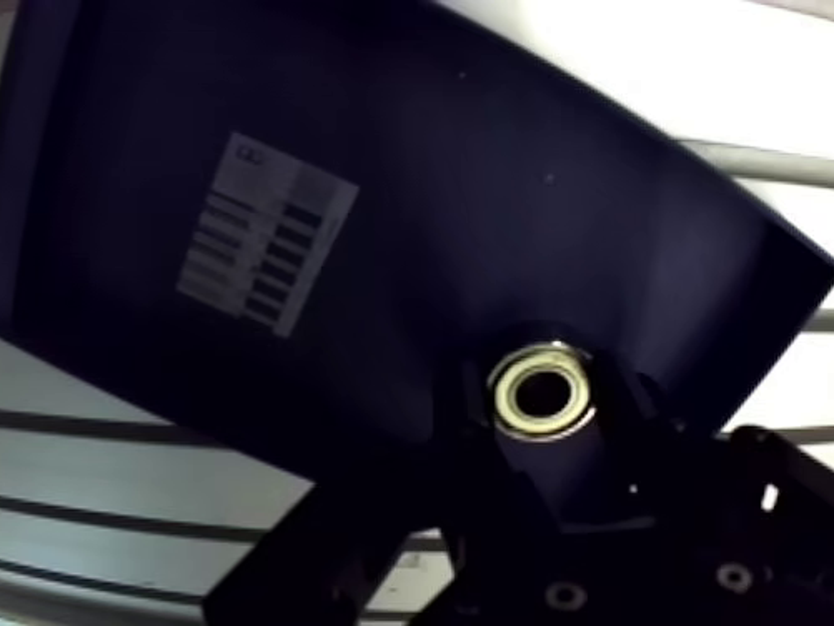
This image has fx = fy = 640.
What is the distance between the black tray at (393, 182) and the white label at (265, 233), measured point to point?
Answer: 0.037 m.
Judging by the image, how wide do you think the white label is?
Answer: 0.036 m.
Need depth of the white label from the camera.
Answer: 0.164 m.
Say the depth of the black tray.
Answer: 0.158 m.
